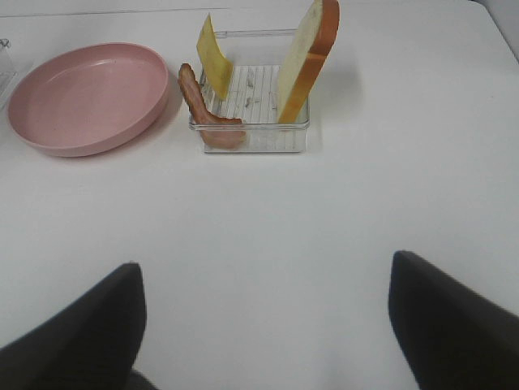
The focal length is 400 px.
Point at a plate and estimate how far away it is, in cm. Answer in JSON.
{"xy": [85, 101], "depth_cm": 54.9}
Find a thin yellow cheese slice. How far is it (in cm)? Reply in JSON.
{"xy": [216, 65], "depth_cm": 53.8}
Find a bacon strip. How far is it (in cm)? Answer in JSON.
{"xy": [222, 140], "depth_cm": 46.1}
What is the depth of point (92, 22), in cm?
69.2
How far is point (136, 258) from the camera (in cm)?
39.8
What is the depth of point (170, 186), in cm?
45.4
